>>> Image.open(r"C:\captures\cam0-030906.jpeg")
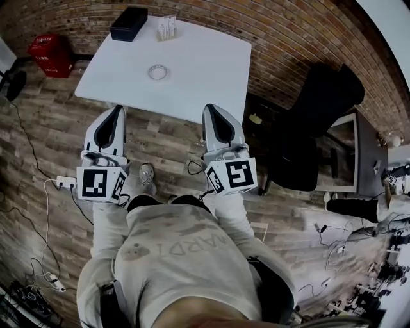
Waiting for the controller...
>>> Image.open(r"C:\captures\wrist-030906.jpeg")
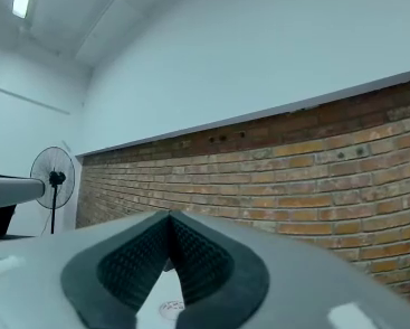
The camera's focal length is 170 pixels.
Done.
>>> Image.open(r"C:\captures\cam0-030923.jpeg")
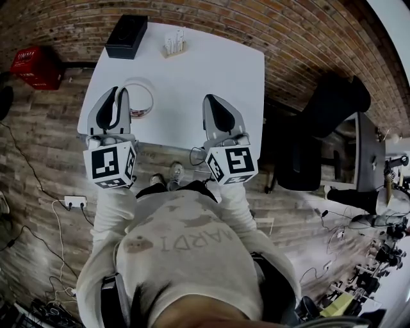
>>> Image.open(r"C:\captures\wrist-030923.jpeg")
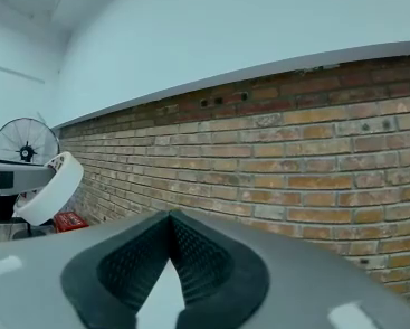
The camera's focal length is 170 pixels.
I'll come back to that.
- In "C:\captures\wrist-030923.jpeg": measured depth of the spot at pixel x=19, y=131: 116 centimeters
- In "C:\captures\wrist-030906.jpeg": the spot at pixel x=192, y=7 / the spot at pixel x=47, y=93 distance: 264 centimeters
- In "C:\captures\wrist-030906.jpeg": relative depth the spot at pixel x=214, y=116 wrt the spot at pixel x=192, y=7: -20 centimeters
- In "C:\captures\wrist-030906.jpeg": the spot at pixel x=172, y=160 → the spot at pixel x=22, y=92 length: 271 centimeters
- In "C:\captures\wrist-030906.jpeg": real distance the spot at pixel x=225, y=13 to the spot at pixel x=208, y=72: 49 centimeters
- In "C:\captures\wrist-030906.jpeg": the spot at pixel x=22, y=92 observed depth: 150 centimeters
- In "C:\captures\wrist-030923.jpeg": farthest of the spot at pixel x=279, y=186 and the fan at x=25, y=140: The fan at x=25, y=140
